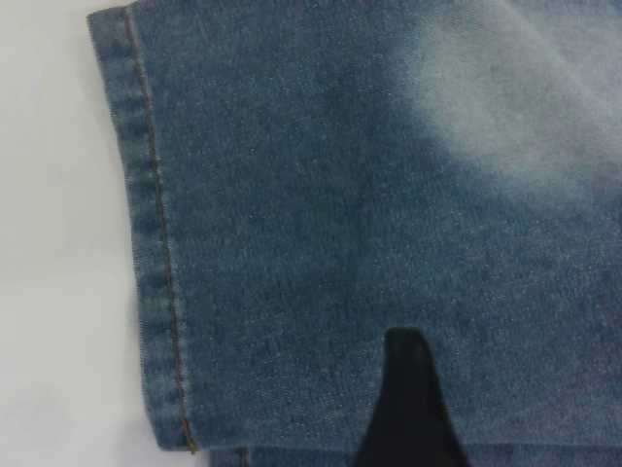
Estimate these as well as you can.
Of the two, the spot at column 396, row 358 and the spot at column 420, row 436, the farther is the spot at column 396, row 358.
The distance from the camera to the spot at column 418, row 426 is 89 mm.
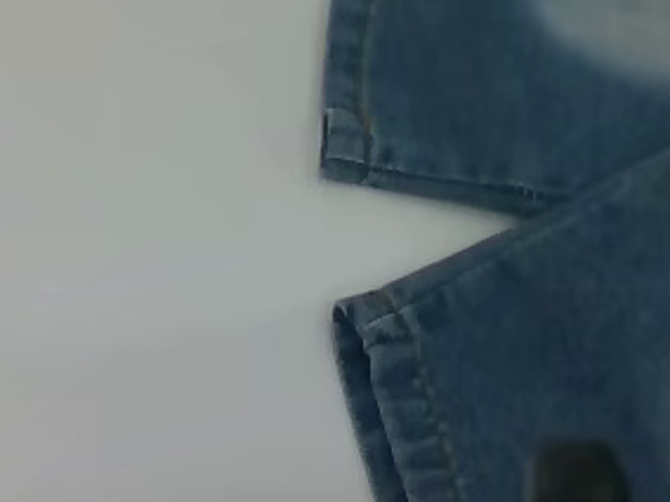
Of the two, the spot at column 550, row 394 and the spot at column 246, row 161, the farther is the spot at column 246, row 161.
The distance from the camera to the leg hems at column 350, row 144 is 536 mm.
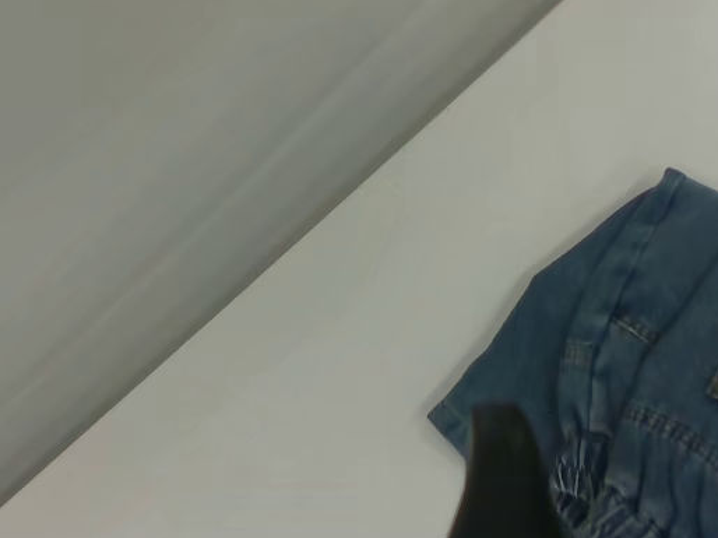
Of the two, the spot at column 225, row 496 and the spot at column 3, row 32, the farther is the spot at column 225, row 496.
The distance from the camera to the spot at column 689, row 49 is 648 mm.
